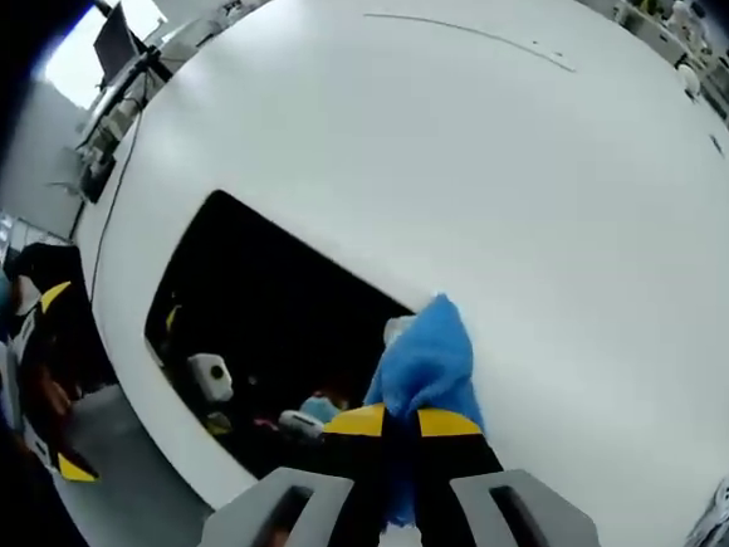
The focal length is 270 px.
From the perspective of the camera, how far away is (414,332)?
0.11 m

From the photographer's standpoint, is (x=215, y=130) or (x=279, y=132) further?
(x=215, y=130)

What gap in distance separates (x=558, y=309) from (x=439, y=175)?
0.372 ft

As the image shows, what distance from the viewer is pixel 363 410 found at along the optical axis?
0.303 feet

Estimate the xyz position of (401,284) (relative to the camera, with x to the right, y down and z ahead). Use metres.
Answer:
(0.021, 0.006, 0.148)

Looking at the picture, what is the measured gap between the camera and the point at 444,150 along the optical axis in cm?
16.4

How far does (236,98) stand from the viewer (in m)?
0.23

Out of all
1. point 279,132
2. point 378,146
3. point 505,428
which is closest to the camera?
point 505,428

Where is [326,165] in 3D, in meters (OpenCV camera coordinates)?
(-0.028, -0.078, 0.179)

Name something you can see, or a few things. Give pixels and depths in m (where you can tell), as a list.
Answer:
- blue cloth [425, 357]: 0.103 m
- mirror [259, 307]
- table [536, 169]: 0.148 m

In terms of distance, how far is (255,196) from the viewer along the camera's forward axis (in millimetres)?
185

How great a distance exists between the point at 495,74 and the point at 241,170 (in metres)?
0.25

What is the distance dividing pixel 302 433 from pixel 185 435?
126 mm

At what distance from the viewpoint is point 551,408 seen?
0.372 feet

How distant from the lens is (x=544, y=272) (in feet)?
0.43

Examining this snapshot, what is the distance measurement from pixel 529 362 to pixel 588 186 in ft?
0.45

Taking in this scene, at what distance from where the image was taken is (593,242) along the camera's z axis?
12.9cm

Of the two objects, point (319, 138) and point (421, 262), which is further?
point (319, 138)
